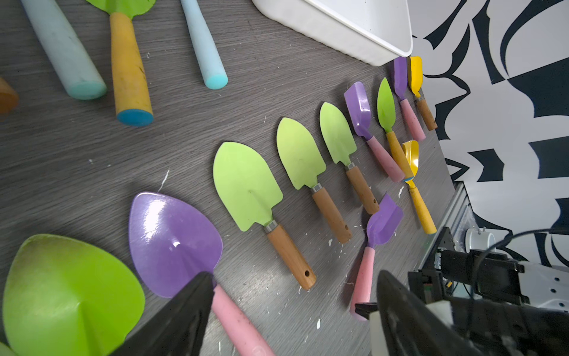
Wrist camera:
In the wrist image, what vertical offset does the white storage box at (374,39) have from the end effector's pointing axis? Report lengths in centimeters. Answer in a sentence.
I'd say 12.2 cm up.
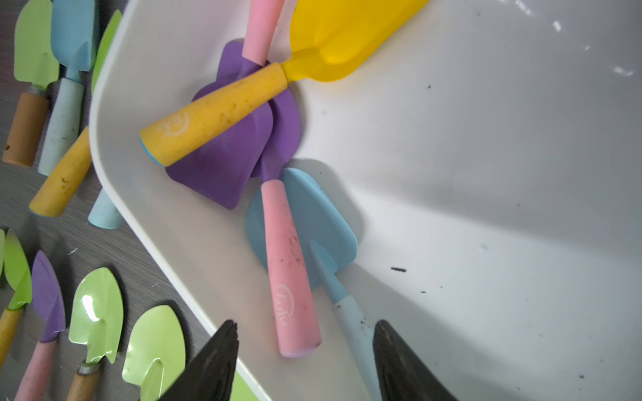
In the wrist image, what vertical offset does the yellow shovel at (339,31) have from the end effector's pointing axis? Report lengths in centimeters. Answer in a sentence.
I'd say 11.5 cm up.
